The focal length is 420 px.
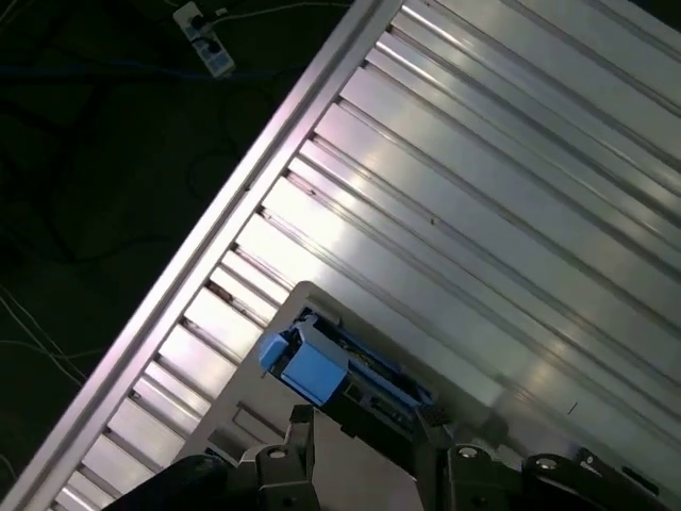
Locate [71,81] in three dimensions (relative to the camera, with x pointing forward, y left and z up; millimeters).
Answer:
(1063, 681, 460)

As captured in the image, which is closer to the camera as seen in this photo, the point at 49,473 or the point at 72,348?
the point at 49,473

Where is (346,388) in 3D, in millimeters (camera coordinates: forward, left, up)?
(210, -4, -63)

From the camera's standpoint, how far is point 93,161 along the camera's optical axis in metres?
1.22

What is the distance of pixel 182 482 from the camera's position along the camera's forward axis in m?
0.10

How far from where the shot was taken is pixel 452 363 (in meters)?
0.36

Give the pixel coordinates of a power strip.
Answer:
(208,48)

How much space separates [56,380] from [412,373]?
1.27m

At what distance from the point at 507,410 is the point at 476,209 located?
174mm

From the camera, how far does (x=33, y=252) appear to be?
122.5 cm

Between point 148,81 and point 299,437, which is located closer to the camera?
point 299,437

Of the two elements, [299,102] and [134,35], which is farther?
[134,35]

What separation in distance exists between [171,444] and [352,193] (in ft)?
0.89

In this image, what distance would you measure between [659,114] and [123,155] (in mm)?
1258

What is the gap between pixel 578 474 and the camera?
0.351 ft

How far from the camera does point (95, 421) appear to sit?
0.37m

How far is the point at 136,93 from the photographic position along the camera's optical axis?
1220 mm

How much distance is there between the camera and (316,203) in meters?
0.37
